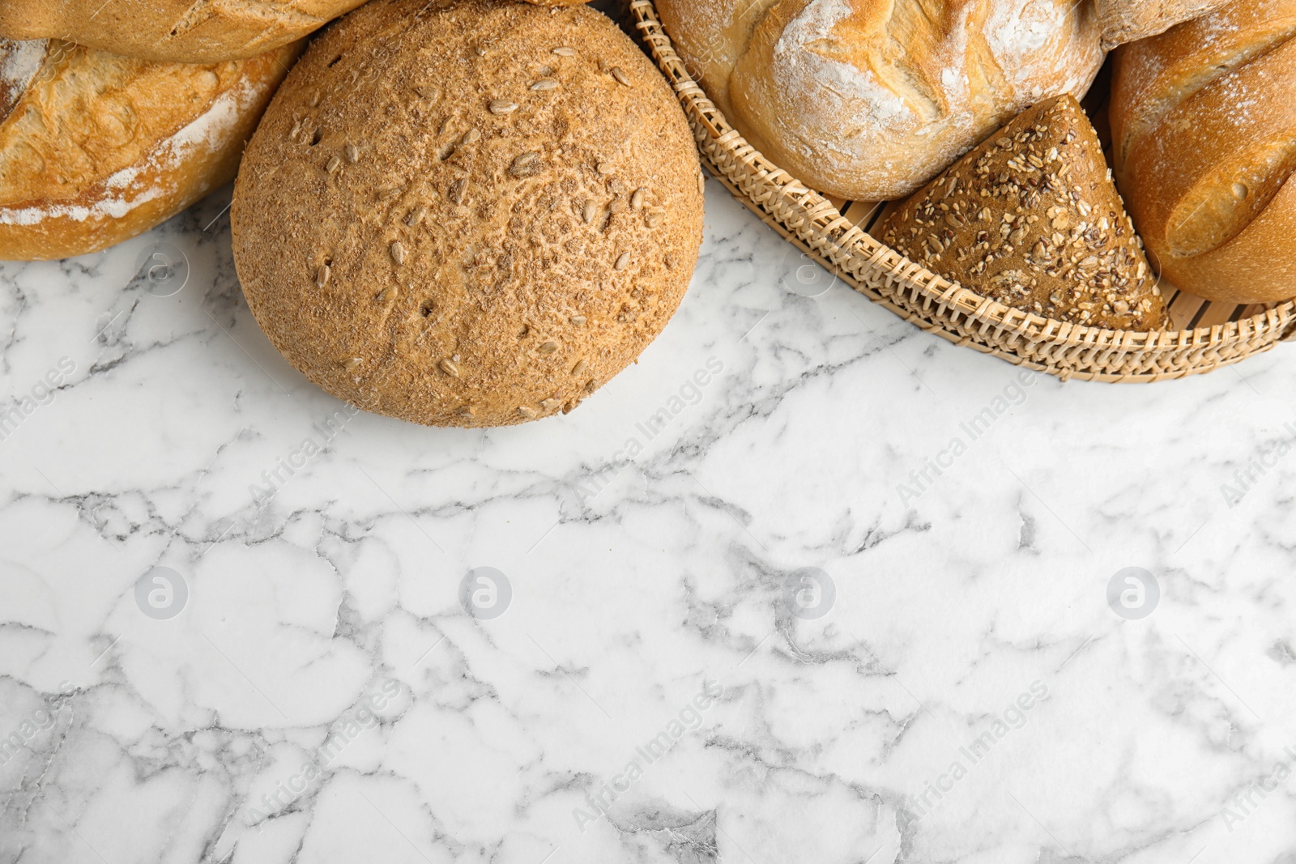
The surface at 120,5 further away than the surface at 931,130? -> No.
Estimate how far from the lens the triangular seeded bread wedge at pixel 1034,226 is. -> 437 millimetres.
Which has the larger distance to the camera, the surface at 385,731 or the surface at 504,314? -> The surface at 385,731.
